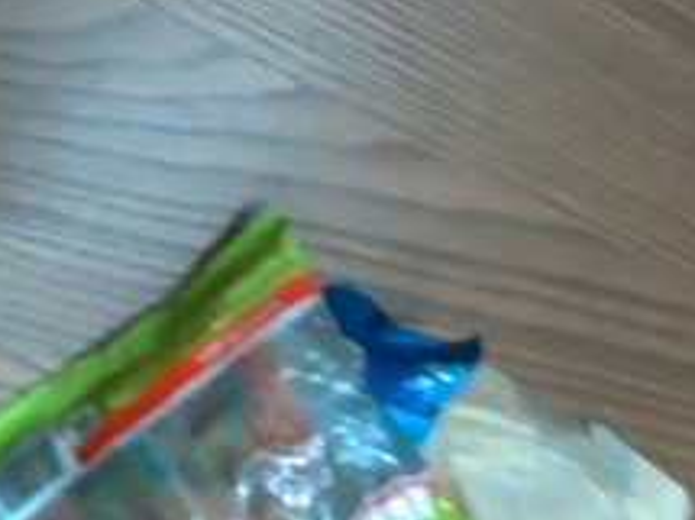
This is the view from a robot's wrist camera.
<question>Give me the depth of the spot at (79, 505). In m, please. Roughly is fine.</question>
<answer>Around 0.33 metres.</answer>
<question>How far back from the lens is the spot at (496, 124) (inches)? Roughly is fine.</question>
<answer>Estimated at 16 inches.</answer>
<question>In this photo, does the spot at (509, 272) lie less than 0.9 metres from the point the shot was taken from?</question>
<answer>Yes</answer>
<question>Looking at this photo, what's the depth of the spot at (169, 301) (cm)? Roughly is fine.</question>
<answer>Somewhere near 36 centimetres.</answer>
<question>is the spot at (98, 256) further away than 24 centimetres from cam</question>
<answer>Yes</answer>
